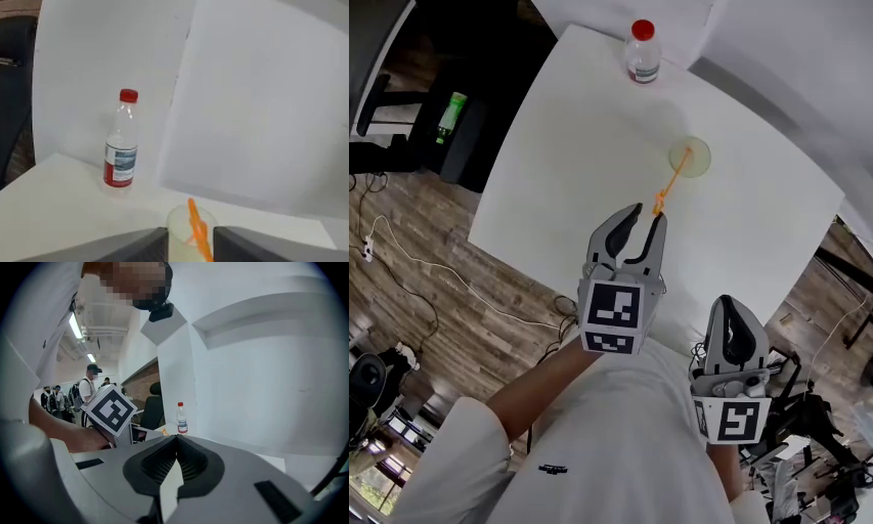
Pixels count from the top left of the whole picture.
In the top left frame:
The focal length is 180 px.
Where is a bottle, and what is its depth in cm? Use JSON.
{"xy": [121, 142], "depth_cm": 31.7}
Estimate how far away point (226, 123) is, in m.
0.527
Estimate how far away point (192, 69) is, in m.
0.482
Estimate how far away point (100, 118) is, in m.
0.391
